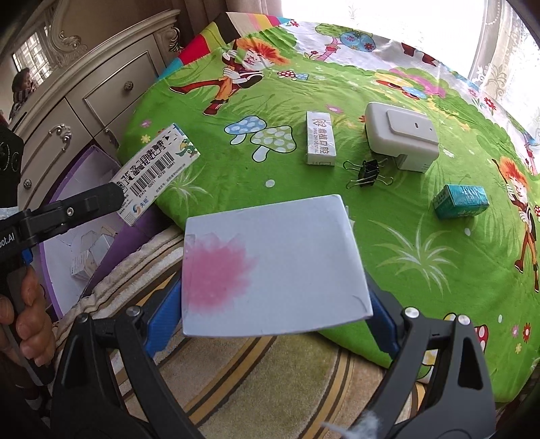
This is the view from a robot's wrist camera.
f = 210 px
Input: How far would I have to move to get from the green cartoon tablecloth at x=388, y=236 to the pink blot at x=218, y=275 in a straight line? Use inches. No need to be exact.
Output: 6 in.
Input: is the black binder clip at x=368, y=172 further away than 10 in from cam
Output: No.
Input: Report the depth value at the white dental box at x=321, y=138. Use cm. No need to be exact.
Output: 21 cm.
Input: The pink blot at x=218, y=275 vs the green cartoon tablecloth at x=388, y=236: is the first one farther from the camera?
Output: No.
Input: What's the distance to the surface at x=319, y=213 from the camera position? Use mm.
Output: 102 mm.
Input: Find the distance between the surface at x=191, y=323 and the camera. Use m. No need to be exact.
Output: 0.08 m.
